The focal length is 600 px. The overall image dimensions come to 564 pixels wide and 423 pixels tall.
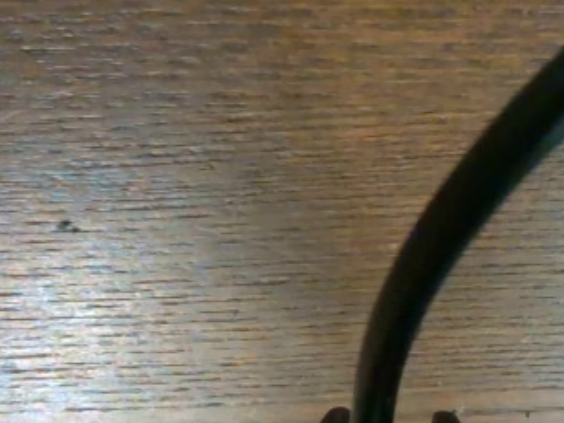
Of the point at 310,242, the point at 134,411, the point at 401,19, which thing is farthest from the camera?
the point at 134,411

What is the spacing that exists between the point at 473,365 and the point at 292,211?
0.046 m

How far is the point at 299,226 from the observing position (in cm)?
10.2

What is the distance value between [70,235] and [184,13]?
0.150ft

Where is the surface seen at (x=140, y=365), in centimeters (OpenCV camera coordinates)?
(-2.7, 3.1, 12.5)

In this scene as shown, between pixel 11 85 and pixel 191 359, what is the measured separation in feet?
0.188

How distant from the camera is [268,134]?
3.75 inches

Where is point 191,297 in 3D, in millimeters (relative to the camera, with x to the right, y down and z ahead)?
(-16, 16, 114)

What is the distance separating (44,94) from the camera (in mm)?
100

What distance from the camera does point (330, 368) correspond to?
115 mm

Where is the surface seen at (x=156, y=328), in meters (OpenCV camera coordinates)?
(-0.023, 0.022, 0.119)

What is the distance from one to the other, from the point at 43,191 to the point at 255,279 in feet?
0.124

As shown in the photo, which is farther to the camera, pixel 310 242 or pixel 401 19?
pixel 310 242

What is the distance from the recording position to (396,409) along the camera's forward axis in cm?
11.7

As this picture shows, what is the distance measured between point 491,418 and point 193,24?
0.090 meters

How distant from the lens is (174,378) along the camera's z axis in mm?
125

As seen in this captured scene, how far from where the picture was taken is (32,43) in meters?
0.097

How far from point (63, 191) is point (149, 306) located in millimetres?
25

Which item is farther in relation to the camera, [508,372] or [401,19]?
[508,372]

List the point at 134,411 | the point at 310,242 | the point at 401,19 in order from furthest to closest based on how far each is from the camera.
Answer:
1. the point at 134,411
2. the point at 310,242
3. the point at 401,19

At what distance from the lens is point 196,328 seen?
0.117 metres

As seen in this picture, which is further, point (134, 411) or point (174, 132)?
point (134, 411)

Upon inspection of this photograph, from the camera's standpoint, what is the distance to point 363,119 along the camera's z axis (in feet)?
0.297
